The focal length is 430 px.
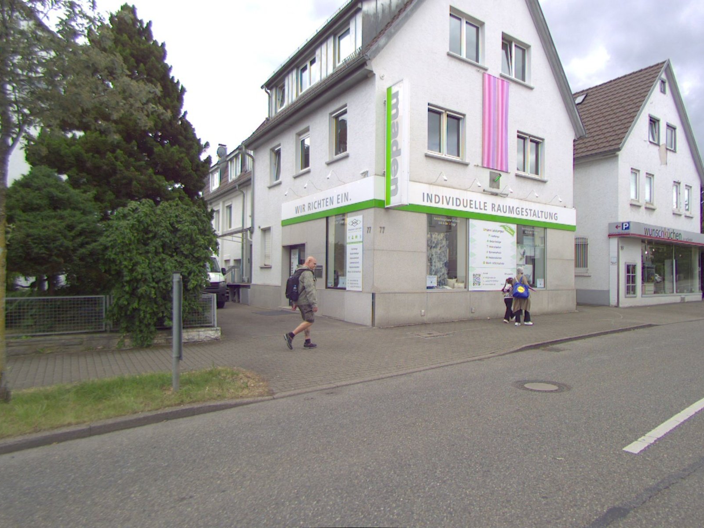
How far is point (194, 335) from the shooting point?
8.97 metres

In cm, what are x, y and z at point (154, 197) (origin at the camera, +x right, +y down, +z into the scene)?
(-486, -157, 1074)

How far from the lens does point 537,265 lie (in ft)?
52.3

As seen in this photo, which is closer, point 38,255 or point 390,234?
point 38,255

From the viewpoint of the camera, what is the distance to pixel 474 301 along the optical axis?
13.6m

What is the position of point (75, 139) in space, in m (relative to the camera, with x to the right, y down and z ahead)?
(-6.02, -2.61, 9.56)

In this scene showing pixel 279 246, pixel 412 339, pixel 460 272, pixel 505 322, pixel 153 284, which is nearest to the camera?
pixel 153 284

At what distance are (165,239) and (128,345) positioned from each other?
211 cm

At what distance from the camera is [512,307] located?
1241 cm

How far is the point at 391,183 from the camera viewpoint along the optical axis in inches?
444

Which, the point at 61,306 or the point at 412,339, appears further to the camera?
the point at 61,306

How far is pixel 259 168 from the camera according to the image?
18198mm

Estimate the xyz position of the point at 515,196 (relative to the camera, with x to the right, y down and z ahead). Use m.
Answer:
(5.60, -2.21, 14.79)

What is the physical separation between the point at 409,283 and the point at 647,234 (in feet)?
45.6

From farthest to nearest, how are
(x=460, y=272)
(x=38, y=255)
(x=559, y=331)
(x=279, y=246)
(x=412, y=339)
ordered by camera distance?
(x=279, y=246) > (x=460, y=272) > (x=559, y=331) > (x=412, y=339) > (x=38, y=255)

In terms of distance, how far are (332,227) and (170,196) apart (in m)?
5.90

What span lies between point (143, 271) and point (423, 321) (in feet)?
23.2

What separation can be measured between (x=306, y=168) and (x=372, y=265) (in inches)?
193

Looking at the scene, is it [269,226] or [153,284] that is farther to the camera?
[269,226]

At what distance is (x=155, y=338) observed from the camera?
8590 mm

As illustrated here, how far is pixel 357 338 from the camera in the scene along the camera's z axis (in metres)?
9.37

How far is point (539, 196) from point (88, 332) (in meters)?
14.5

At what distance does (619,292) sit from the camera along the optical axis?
18.9 meters
